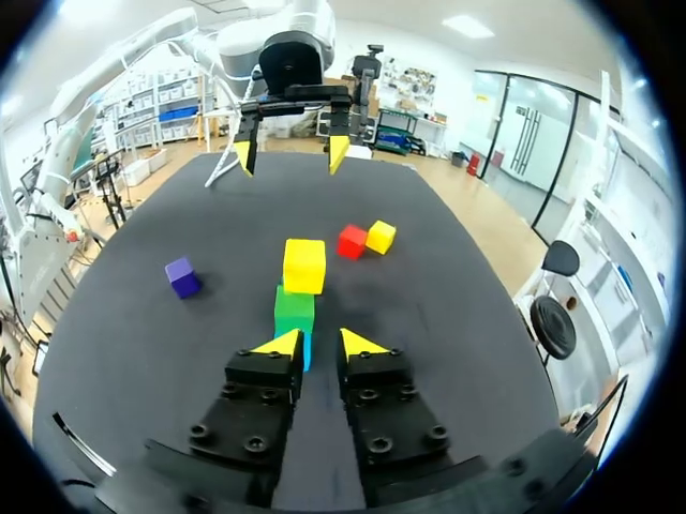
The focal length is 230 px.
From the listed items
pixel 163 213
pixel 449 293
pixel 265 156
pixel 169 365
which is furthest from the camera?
pixel 265 156

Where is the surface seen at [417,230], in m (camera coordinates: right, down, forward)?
(0.156, -0.031, 0.372)

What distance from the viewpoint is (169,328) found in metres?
0.184

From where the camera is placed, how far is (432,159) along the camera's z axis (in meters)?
3.790

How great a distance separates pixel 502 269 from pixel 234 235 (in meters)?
2.040

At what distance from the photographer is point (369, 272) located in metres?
0.283

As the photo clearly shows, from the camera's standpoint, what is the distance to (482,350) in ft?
0.658

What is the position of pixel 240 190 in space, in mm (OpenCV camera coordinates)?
(-172, -116, 415)

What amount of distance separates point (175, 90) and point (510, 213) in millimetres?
6030

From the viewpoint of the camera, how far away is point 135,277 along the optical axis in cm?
22.0

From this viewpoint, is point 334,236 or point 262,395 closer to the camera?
point 262,395

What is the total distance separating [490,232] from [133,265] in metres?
2.649

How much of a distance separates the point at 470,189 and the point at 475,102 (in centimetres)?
226.9

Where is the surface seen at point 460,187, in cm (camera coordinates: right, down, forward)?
(193.4, -88.8, 281.7)

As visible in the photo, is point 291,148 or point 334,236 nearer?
point 334,236

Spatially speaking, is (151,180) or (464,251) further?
(151,180)

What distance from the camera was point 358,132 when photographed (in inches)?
90.11

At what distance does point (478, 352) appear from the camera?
0.651 ft

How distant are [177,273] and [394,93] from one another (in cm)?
455.7

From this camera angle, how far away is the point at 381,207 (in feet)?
1.376

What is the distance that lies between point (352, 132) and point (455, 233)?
2361mm

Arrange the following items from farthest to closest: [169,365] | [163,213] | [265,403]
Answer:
[163,213] > [169,365] > [265,403]

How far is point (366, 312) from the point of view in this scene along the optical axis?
237 mm
